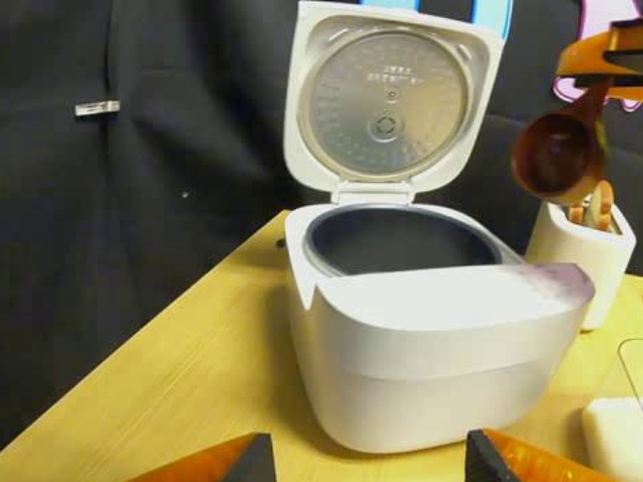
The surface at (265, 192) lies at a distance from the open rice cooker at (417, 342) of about 27 in.
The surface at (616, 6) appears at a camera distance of 22 in.
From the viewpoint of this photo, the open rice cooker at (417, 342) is 10 in away.
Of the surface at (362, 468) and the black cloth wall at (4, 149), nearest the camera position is the surface at (362, 468).
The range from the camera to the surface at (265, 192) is 35 in.
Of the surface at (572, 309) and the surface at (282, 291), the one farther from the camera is the surface at (282, 291).
